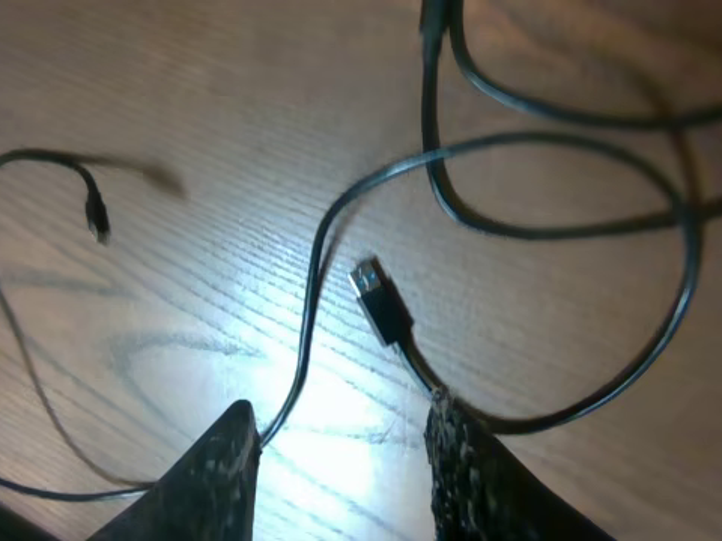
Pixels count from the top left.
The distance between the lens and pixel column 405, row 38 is 20.9 centimeters.
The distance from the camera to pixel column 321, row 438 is 26.2 centimeters.
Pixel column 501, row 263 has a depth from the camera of 22.3 centimeters.
